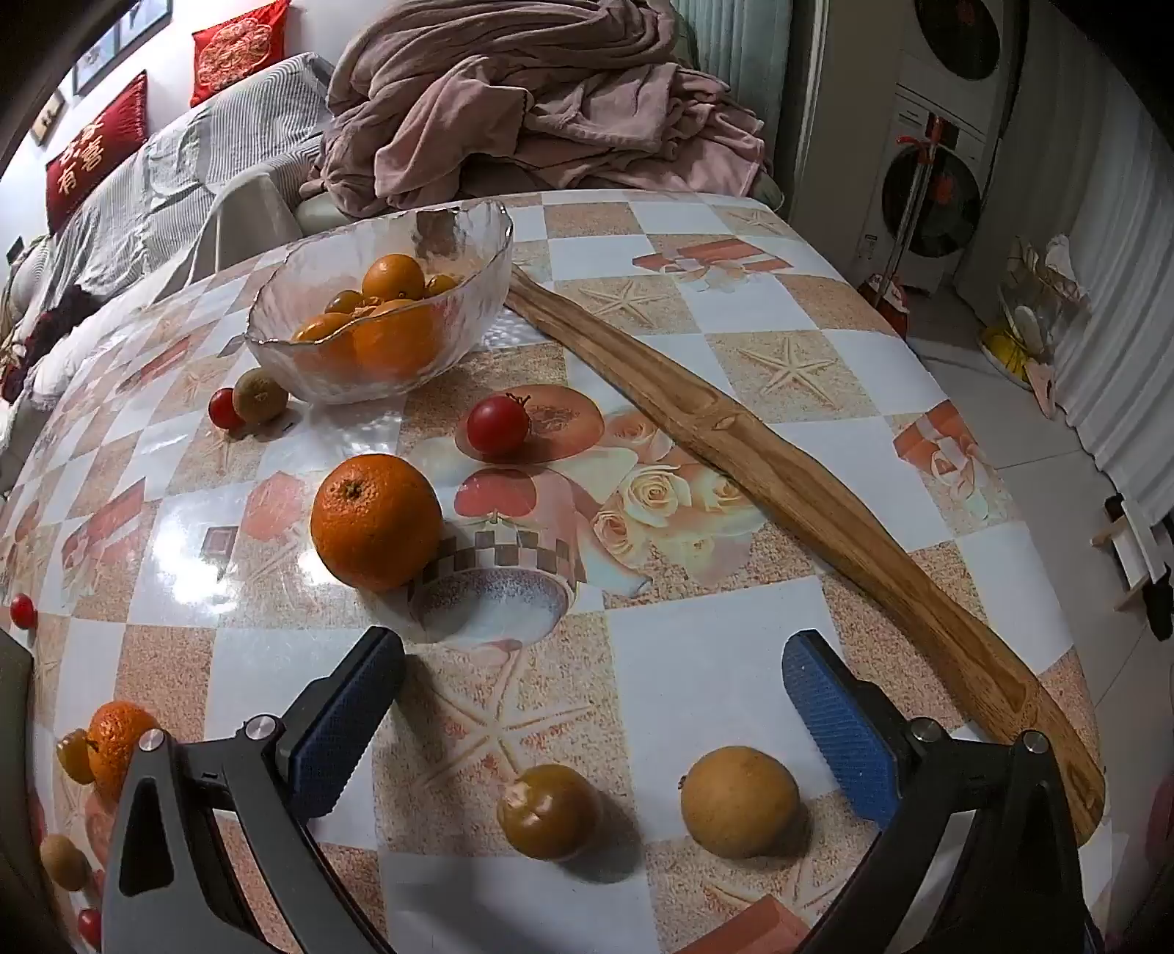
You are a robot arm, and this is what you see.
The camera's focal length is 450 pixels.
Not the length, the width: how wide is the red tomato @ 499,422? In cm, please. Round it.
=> 2 cm.
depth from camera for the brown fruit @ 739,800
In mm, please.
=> 73 mm.
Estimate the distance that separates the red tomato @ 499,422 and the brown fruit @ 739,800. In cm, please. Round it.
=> 12 cm.
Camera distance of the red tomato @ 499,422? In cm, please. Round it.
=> 14 cm.
